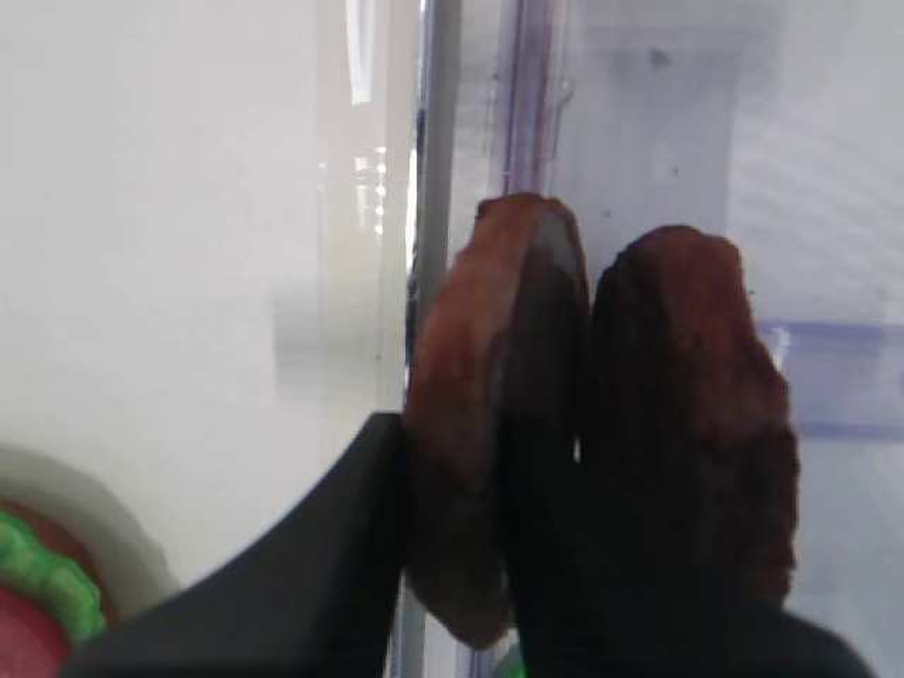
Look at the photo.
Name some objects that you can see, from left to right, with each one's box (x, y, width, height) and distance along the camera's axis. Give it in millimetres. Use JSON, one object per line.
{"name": "clear plastic container", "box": [0, 0, 420, 619], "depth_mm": 181}
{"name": "clear plastic container", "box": [448, 0, 456, 675], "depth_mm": 180}

